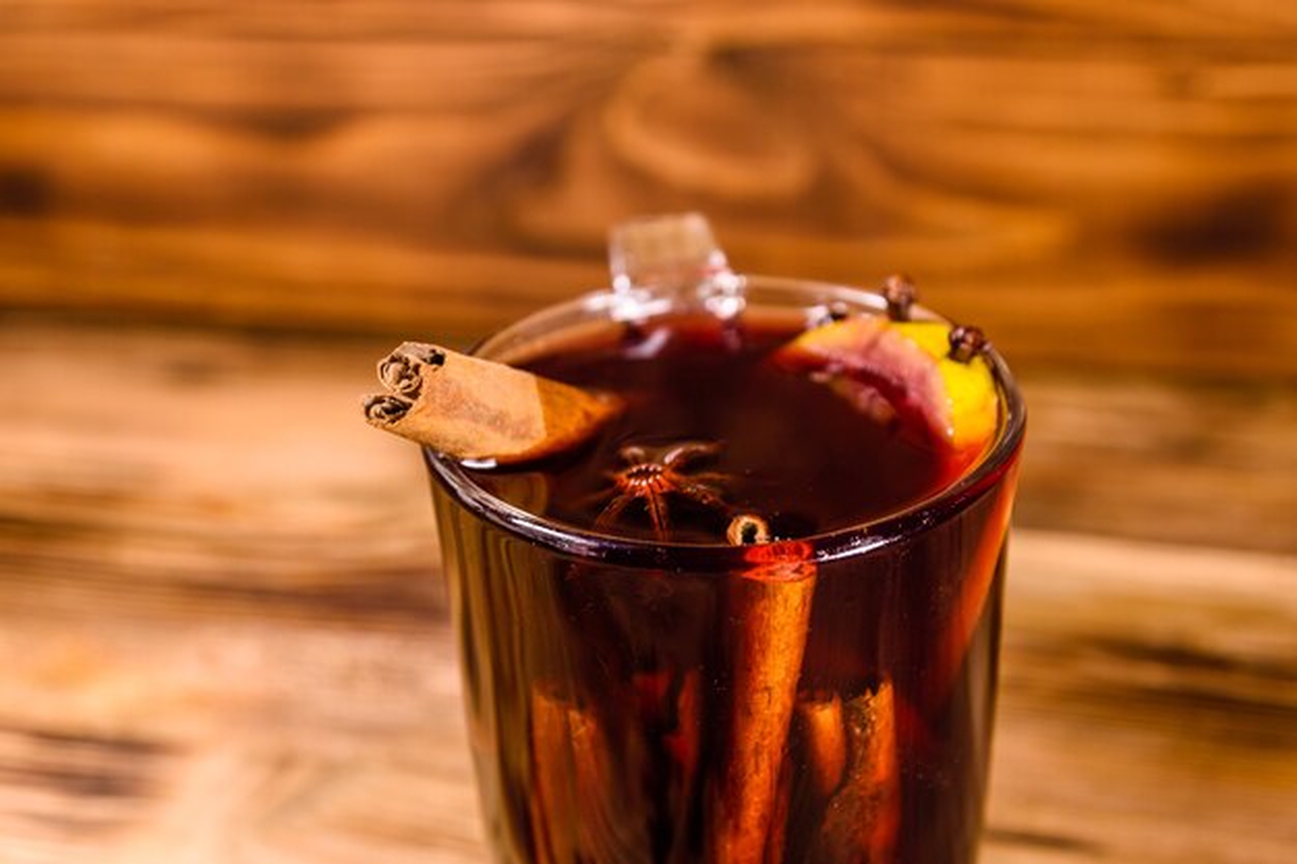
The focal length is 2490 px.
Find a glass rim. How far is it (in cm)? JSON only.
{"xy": [726, 552], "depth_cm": 31.5}
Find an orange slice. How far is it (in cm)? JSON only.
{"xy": [904, 378], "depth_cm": 36.0}
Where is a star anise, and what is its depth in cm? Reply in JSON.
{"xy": [661, 481], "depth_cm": 33.7}
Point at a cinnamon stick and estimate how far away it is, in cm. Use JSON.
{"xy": [481, 407], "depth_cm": 34.0}
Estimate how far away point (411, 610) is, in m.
0.477
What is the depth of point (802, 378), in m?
0.372
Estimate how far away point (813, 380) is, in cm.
37.0
